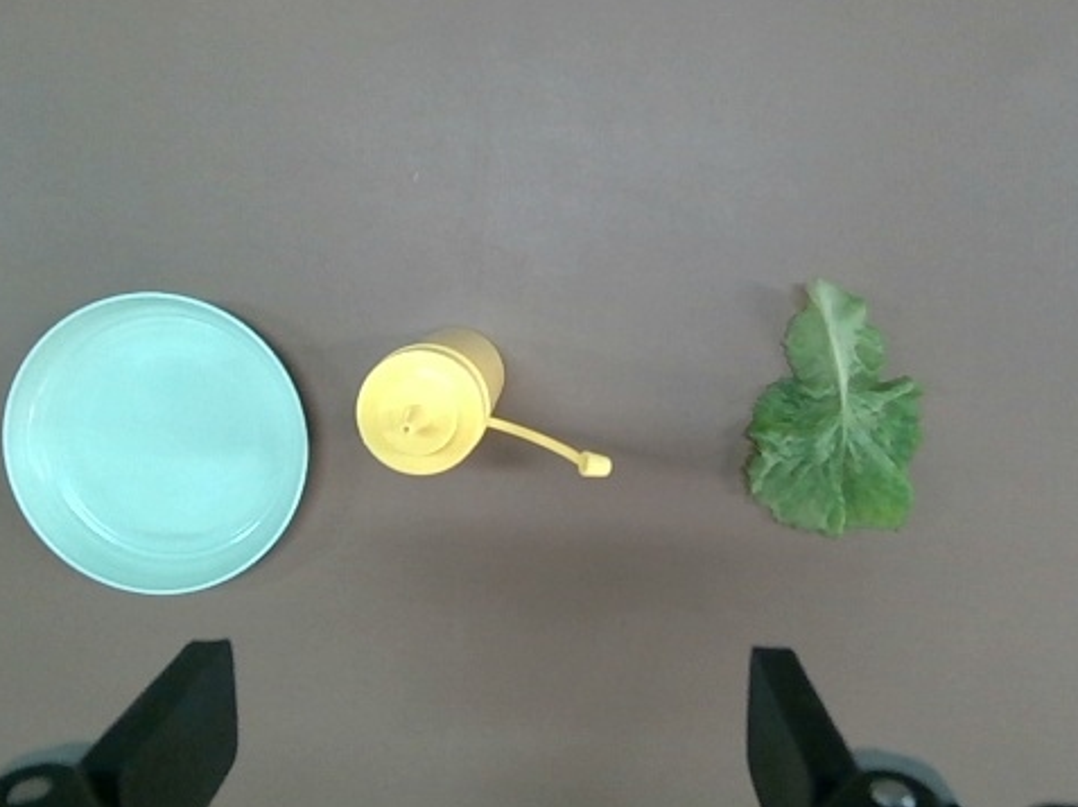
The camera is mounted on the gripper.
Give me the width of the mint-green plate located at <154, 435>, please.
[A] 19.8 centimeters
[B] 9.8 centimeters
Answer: [A]
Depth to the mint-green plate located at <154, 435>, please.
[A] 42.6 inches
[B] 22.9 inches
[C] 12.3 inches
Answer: [B]
